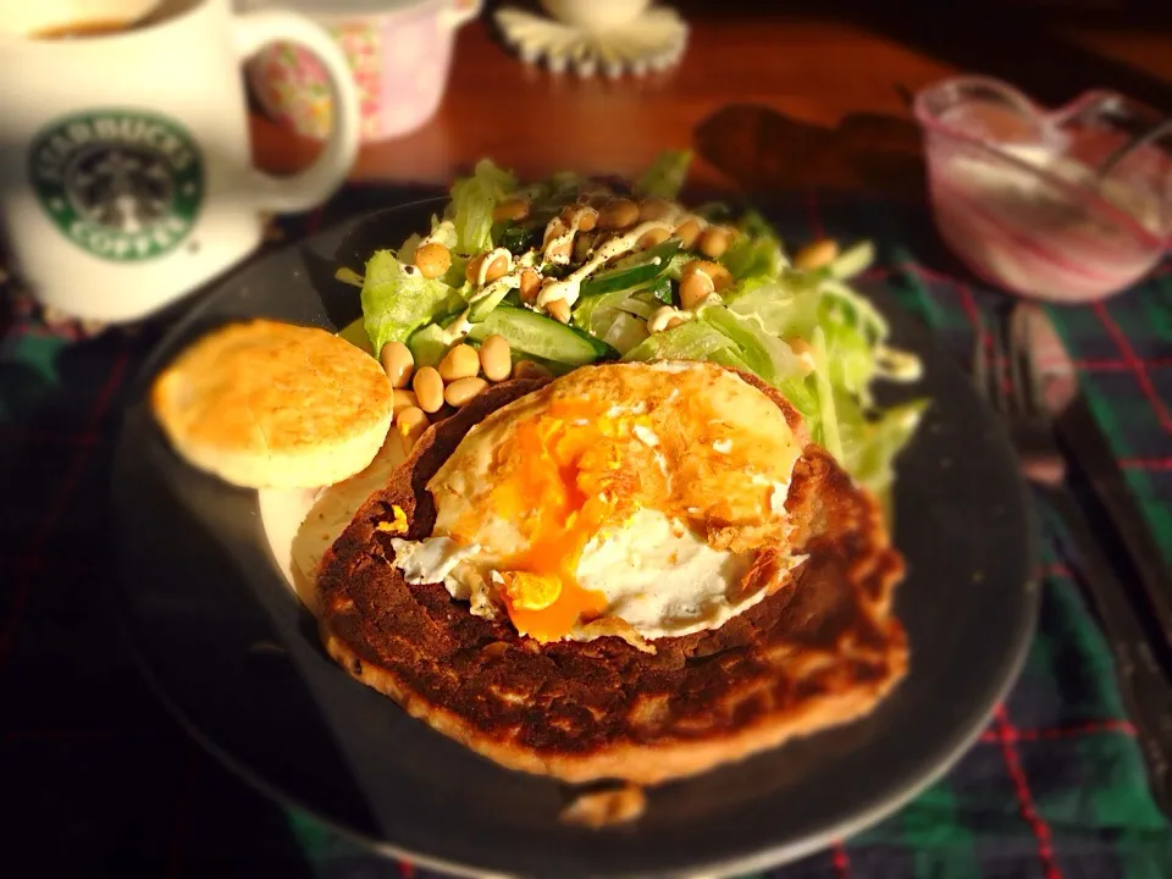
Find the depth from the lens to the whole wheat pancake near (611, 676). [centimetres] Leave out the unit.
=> 37.5
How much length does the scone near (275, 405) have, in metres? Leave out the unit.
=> 0.060
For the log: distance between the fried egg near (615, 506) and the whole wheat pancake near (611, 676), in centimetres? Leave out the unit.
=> 6.3
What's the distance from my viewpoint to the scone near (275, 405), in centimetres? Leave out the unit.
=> 31.3
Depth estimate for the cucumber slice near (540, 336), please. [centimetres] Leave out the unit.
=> 34.8
